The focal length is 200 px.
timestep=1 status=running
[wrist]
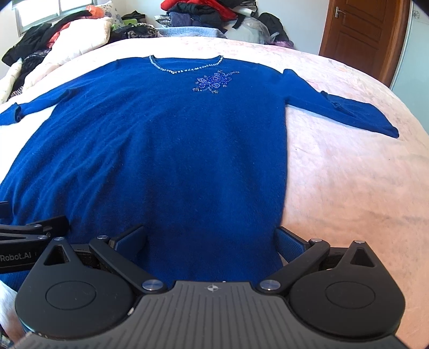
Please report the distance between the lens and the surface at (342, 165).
Looks like 190 millimetres.
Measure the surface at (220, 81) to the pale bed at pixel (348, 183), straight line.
Estimated: 254 millimetres.
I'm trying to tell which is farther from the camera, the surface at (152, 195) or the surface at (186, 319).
The surface at (152, 195).
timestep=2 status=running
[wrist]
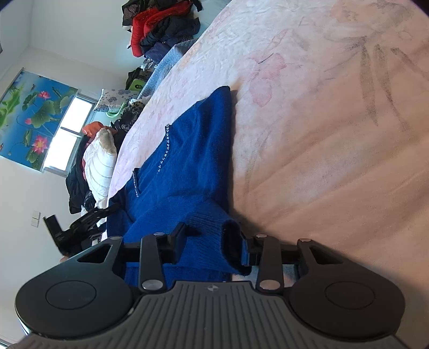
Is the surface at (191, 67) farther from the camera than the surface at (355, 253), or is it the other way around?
The surface at (191, 67), it's more distant.
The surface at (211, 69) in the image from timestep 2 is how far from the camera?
Close to 294 millimetres.
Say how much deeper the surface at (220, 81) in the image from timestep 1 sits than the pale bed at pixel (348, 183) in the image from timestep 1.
By about 138 millimetres.
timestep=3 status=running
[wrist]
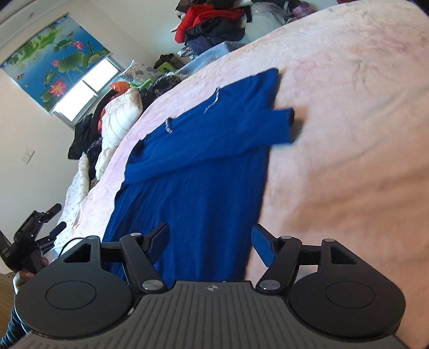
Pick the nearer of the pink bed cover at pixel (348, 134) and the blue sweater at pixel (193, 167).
Looks like the pink bed cover.
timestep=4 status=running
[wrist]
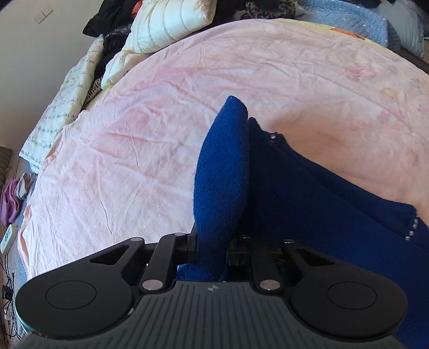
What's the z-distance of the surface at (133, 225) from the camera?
I'd estimate 254 millimetres.
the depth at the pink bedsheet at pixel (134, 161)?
Looks like 302 millimetres.
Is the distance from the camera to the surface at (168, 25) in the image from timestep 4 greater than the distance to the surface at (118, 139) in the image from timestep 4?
yes
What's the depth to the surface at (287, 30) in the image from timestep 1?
Estimated at 1627 millimetres.
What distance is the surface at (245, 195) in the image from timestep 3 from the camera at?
That's 226 millimetres.
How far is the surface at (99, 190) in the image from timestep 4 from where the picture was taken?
307 millimetres.
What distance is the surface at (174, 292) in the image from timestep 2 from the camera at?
About 53 millimetres.
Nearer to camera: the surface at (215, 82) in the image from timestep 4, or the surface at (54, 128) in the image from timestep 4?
The surface at (215, 82) in the image from timestep 4 is nearer the lens.
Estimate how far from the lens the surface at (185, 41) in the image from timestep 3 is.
1575 millimetres or so.
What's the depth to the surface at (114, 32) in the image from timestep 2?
About 1721 millimetres.
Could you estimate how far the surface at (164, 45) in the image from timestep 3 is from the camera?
Looks like 2313 millimetres.
